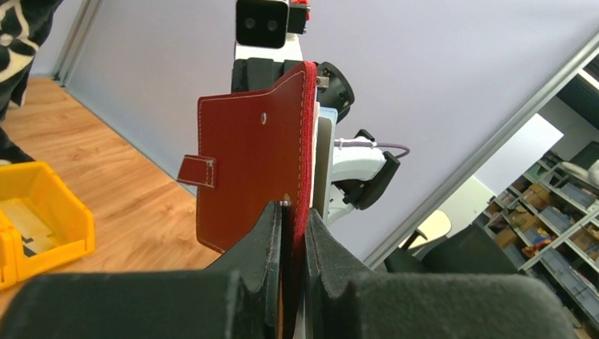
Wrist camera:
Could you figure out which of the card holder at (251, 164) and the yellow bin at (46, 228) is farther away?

the yellow bin

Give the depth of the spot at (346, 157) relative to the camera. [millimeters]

about 509 millimeters

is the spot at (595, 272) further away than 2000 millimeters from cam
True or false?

true

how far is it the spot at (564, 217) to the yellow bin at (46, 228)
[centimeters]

about 575.6 centimeters

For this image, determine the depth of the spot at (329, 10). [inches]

about 31.5 inches

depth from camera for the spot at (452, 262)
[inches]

about 100.8 inches

